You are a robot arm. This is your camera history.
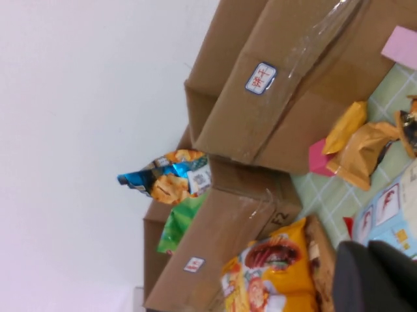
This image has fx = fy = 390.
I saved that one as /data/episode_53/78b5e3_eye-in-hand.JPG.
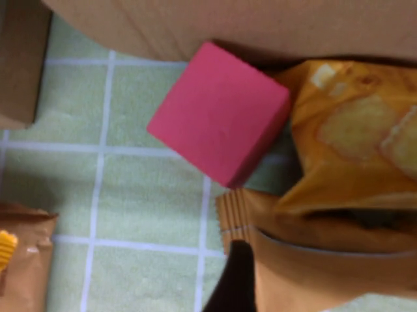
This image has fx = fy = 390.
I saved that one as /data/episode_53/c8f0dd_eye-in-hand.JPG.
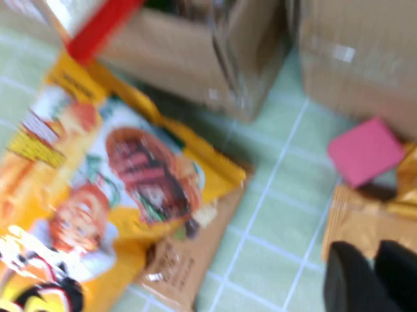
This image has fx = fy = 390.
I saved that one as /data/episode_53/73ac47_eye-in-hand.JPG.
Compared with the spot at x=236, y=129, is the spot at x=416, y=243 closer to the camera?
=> Yes
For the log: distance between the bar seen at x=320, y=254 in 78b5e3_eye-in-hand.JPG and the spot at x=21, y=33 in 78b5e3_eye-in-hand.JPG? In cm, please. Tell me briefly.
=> Looks like 54.3 cm.
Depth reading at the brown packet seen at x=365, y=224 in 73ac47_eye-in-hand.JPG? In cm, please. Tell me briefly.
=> Around 28.0 cm.
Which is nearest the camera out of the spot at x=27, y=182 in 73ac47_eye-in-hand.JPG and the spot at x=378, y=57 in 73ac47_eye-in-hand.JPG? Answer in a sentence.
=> The spot at x=378, y=57 in 73ac47_eye-in-hand.JPG is nearer the lens.
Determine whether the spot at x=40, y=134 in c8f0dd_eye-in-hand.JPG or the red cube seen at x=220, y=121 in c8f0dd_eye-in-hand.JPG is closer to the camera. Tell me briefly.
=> Looks like the red cube seen at x=220, y=121 in c8f0dd_eye-in-hand.JPG.
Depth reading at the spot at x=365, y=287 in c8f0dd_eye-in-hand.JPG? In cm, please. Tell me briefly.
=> Approximately 13.5 cm.
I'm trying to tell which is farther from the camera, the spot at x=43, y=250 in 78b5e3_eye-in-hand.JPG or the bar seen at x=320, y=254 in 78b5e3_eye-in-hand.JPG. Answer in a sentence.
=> The spot at x=43, y=250 in 78b5e3_eye-in-hand.JPG is the farther one.
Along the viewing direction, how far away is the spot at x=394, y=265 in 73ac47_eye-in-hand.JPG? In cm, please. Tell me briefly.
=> Somewhere near 10.5 cm.
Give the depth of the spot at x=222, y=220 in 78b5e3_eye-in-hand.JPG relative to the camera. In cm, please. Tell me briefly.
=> 58.1 cm or so.
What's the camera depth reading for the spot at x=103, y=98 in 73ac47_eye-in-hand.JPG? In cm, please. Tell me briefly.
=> Close to 28.8 cm.
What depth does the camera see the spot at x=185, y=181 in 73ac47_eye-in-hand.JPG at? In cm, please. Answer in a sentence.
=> The spot at x=185, y=181 in 73ac47_eye-in-hand.JPG sits about 27.7 cm away.
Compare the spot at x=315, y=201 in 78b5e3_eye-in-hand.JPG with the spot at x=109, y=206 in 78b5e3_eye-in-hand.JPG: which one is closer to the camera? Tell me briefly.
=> Closer: the spot at x=315, y=201 in 78b5e3_eye-in-hand.JPG
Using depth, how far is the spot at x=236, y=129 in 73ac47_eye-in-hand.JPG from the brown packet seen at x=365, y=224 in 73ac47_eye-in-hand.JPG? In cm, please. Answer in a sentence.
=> The distance is about 12.8 cm.
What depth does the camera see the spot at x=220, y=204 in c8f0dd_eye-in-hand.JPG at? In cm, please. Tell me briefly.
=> Looks like 16.3 cm.
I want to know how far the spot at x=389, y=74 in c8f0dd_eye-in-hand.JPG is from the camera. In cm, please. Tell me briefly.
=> 14.4 cm, roughly.
